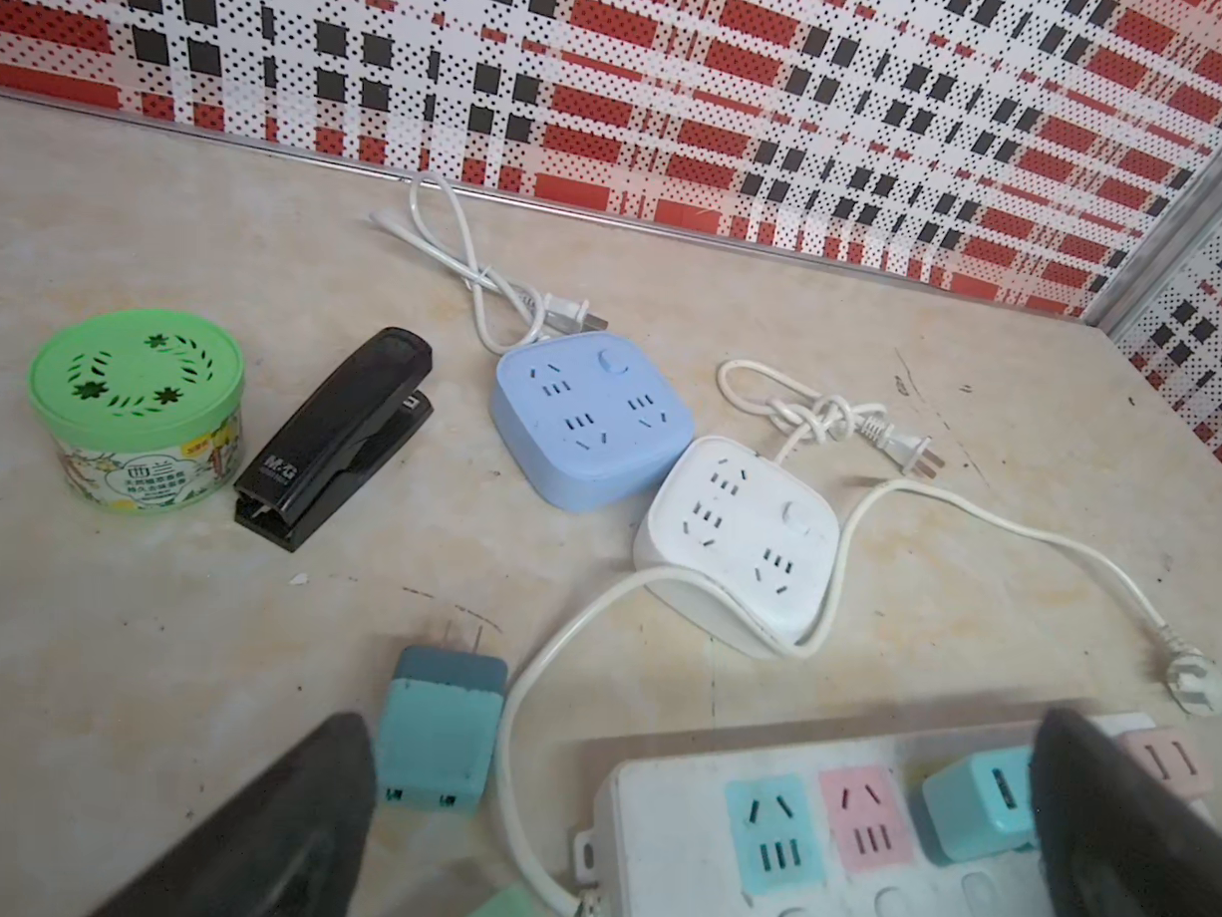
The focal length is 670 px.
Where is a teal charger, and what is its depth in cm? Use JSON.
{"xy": [451, 686], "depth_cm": 25.2}
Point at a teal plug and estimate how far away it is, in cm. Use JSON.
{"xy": [982, 789], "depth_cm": 24.6}
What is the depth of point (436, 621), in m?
0.294
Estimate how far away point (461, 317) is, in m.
0.433
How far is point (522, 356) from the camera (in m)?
0.383
